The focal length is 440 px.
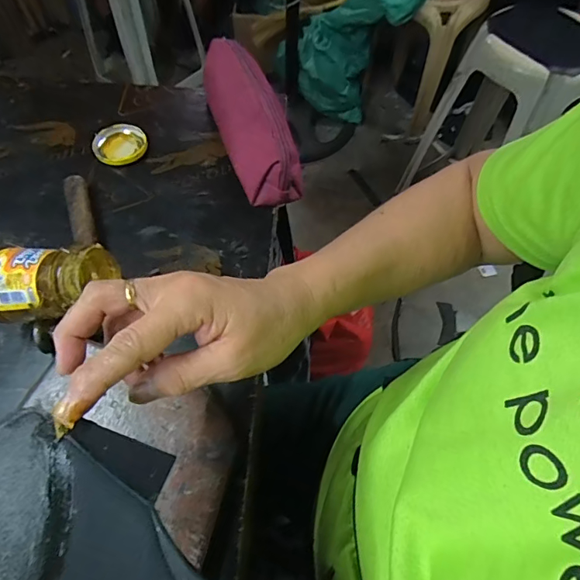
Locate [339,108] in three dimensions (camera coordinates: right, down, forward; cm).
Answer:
(17.1, -63.3, 152.0)

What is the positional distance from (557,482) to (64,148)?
0.559 metres

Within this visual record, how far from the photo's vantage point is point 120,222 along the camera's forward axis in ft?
1.502

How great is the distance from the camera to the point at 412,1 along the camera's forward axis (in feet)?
3.817

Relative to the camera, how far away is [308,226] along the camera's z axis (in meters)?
1.431

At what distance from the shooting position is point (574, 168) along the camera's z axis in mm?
231

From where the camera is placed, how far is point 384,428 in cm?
31.2

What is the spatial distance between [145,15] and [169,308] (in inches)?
69.90

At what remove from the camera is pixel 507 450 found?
0.662ft

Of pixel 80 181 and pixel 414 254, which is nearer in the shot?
pixel 414 254

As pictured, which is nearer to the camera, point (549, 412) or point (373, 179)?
point (549, 412)

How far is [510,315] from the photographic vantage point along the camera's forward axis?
0.765ft

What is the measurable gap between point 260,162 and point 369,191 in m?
1.113

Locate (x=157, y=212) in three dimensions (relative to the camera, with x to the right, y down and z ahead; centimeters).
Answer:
(-14.2, -8.2, 46.5)

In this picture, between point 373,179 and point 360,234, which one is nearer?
point 360,234

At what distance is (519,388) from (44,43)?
222.8cm

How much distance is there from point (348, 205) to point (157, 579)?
1.374 meters

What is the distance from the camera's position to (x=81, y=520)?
19.3 centimetres

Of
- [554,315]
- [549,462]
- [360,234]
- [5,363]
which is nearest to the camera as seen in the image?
[549,462]

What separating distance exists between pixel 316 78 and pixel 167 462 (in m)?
1.443

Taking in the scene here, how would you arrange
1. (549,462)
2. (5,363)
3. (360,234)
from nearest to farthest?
(549,462), (360,234), (5,363)

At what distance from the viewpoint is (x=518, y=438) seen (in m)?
0.198

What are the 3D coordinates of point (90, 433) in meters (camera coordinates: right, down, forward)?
(-0.096, 0.069, 0.211)
